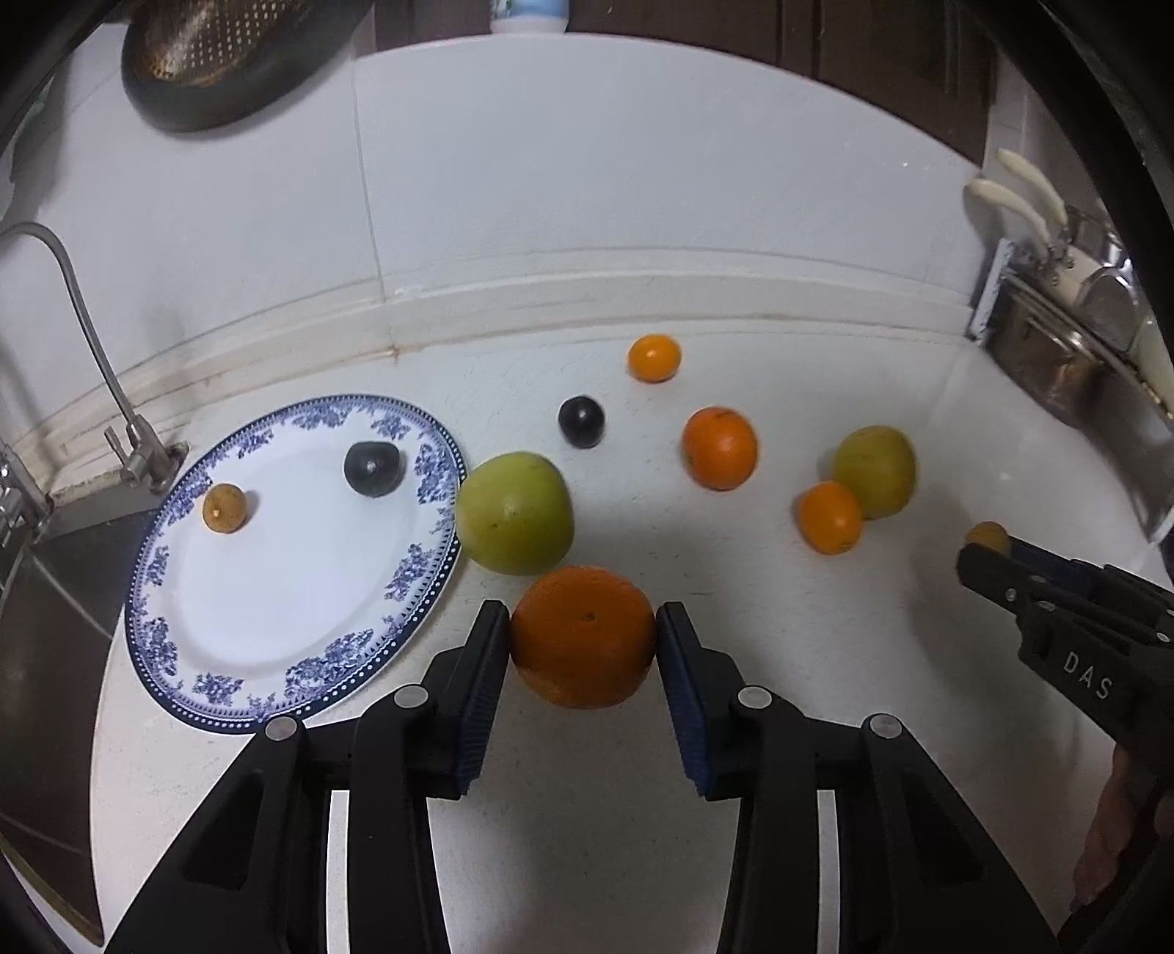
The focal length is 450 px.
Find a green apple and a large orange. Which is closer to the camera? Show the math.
Green apple: pixel (515, 518), depth ≈ 16.0 cm
Large orange: pixel (580, 630), depth ≈ 10.0 cm
Comparison: 10.0 < 16.0
Closer to the camera: large orange
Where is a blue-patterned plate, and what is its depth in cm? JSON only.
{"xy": [271, 617], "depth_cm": 16.4}
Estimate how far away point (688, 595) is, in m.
0.182
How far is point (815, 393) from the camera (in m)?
0.293
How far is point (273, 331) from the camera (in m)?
0.288
